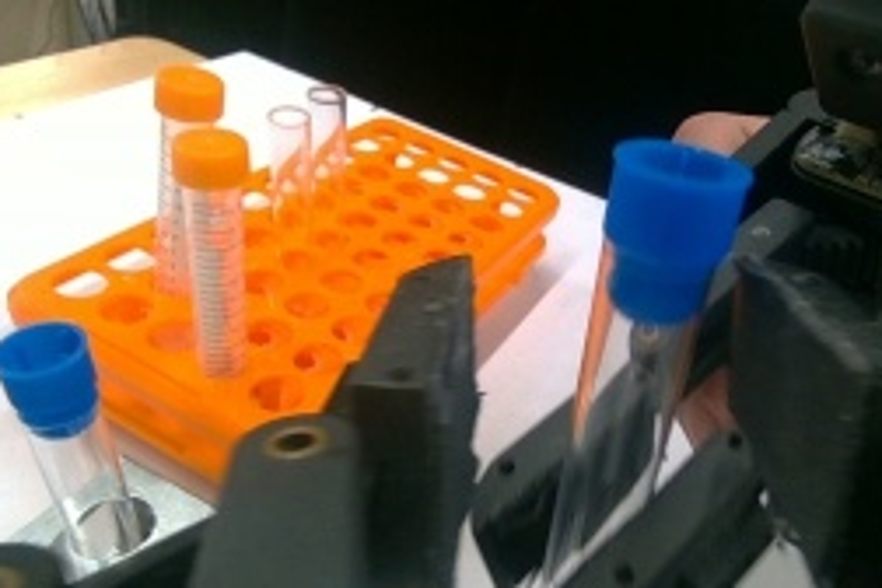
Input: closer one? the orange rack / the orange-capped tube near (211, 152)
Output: The orange-capped tube.
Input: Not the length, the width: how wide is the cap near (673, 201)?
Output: 1.4 cm.
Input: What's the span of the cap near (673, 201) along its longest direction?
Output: 2.2 cm.
